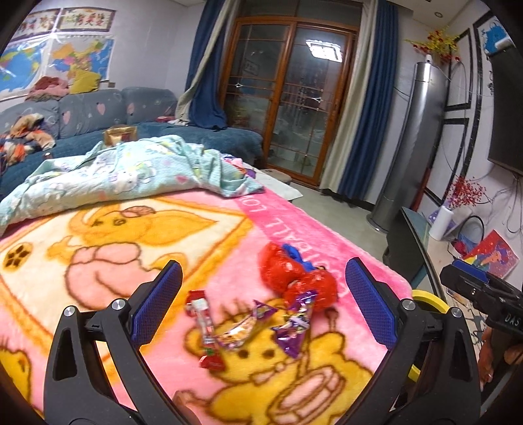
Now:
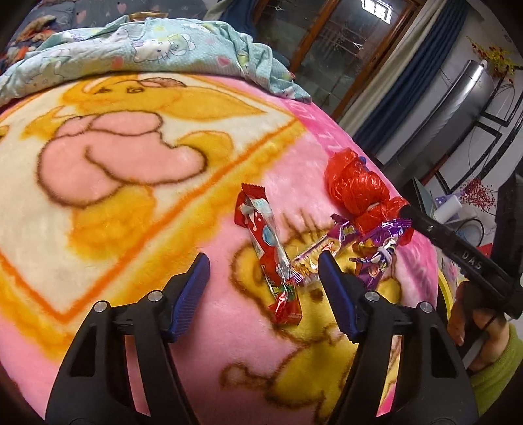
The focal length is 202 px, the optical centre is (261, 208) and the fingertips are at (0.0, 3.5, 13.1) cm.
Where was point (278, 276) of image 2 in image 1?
[204, 343]
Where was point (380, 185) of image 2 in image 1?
[293, 266]
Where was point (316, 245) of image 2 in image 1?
[241, 322]
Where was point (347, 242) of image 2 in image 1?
[267, 316]
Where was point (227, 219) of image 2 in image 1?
[182, 313]
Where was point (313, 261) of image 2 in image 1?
[237, 333]
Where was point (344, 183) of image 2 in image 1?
[268, 272]
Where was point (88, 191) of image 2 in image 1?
[102, 302]
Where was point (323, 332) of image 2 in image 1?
[249, 377]
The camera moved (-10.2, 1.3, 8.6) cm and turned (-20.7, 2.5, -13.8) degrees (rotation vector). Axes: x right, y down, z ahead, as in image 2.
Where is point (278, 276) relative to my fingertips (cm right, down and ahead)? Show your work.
Same point in image 1: (204, 343)
Lens distortion: too large to triangulate
Depth ~ 11.7 cm
Right of the camera ~ 1.0 cm
Down from the camera ~ 4.2 cm
Offset = (right, down, depth) - fingertips = (1.0, 4.2, 11.7) - (0.0, 3.5, 13.1) = (1.0, 0.7, -1.4) cm
Would closing now pinch that exact spot? yes
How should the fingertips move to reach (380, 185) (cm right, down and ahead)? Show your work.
Same point in image 1: (293, 266)
Lens distortion: too large to triangulate
Depth ~ 18.5 cm
Right of the camera ~ 12.6 cm
Down from the camera ~ -2.4 cm
Offset = (right, down, depth) - fingertips = (12.6, -2.4, 18.5) - (0.0, 3.5, 13.1) = (12.6, -5.9, 5.4) cm
Would closing now pinch that exact spot? no
